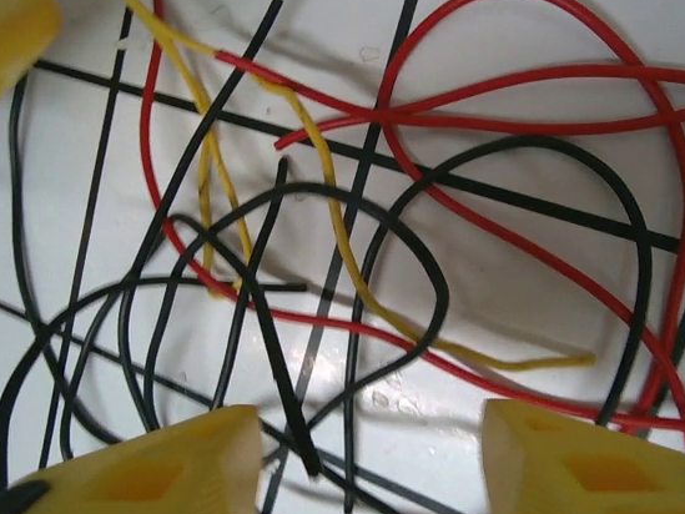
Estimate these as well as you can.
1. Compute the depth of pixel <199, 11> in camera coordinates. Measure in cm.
Around 16.6 cm.
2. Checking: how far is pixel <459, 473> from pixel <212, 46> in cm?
Around 16.0 cm.
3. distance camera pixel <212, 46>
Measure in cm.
Around 16.5 cm.
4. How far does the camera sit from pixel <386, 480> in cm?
Around 16.2 cm.
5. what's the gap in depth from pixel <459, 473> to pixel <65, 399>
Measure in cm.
Around 4.4 cm.
